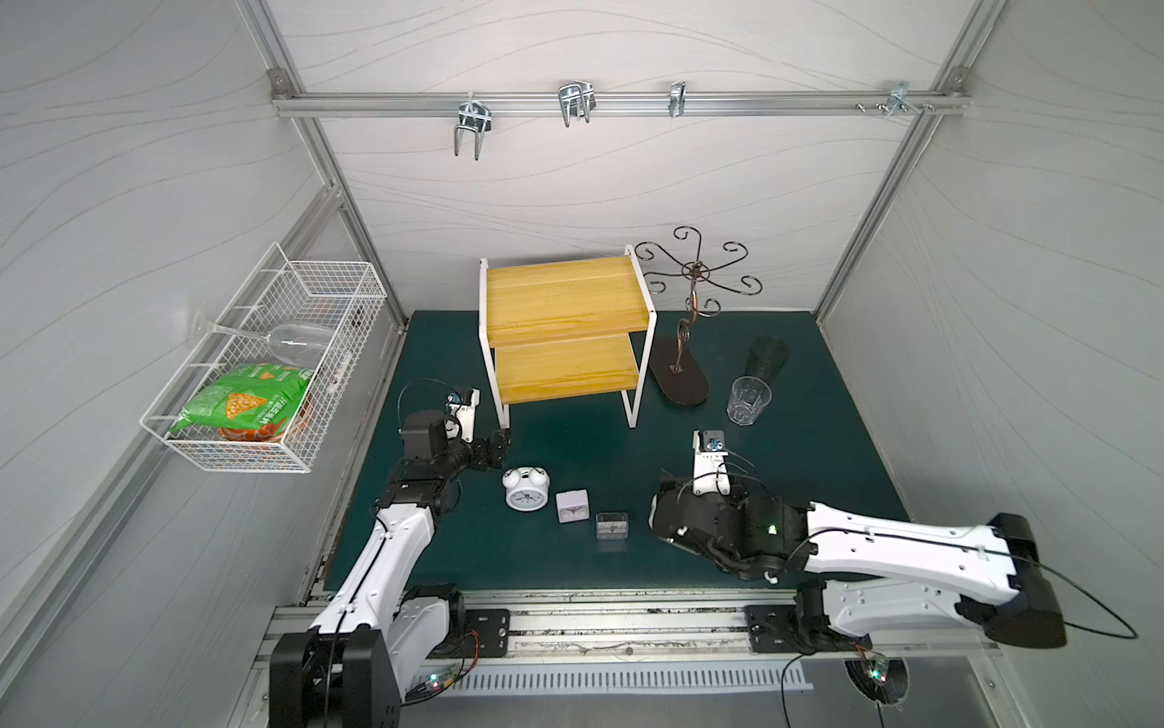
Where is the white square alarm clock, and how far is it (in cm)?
(573, 505), 84.0 cm
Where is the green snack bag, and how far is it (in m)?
(245, 395), 0.554 m
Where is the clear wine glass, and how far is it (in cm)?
(302, 344), 65.9 cm
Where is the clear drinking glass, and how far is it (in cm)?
(750, 394), 102.0 cm
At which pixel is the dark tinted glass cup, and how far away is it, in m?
(767, 355), 0.984 m
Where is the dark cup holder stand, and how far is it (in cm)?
(683, 371), 109.6 cm
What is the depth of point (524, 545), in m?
0.857
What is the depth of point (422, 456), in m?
0.637
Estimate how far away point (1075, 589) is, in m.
0.389
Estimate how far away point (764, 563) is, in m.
0.478
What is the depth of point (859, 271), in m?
1.121
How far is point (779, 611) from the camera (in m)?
0.770
